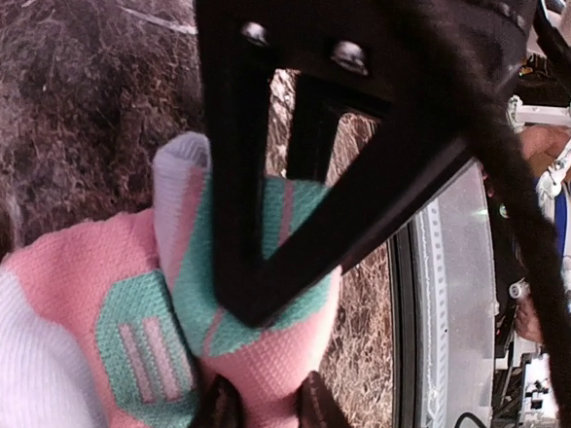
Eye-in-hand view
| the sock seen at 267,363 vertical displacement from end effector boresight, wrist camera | Up: 0.021 m. |
